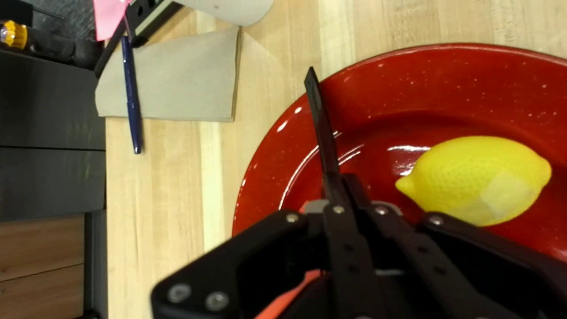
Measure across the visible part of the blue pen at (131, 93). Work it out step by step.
True size ≈ 14.2 cm
Endpoints: (125, 35), (138, 153)
Size in pixels = sqrt((138 - 125)^2 + (153 - 35)^2) = 119 px
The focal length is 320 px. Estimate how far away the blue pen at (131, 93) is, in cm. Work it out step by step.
Depth = focal length * true size / size in pixels = 320 * 14.2 / 119 = 38.2 cm
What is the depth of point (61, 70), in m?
2.105
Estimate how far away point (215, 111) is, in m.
0.296
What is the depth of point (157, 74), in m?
0.349
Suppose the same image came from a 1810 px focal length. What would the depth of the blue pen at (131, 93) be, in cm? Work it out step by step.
Depth = focal length * true size / size in pixels = 1810 * 14.2 / 119 = 216.0 cm
